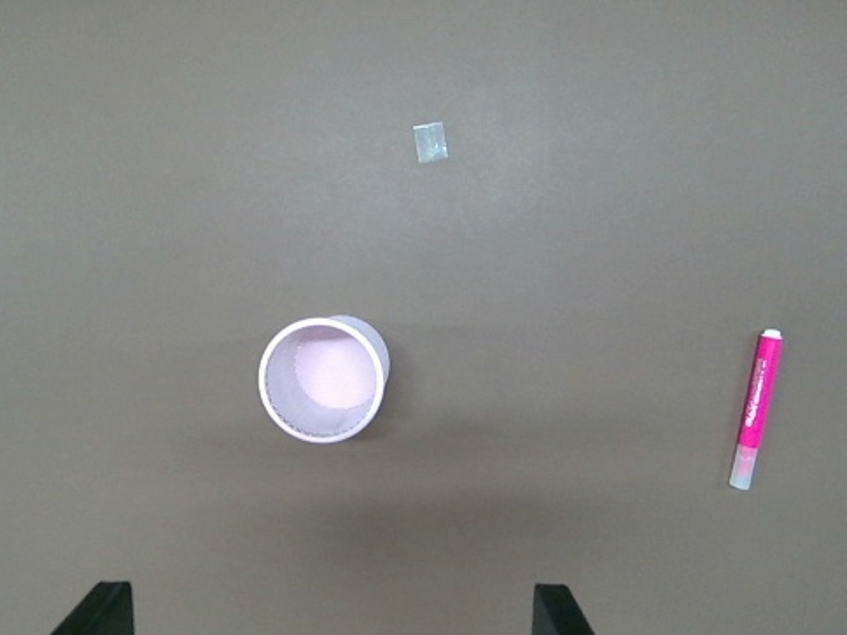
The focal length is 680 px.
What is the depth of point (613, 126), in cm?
53.3
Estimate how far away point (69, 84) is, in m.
0.564
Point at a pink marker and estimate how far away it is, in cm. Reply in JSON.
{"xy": [767, 357], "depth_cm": 54.0}
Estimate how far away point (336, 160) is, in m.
0.554
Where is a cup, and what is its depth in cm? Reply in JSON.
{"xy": [324, 366], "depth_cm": 57.0}
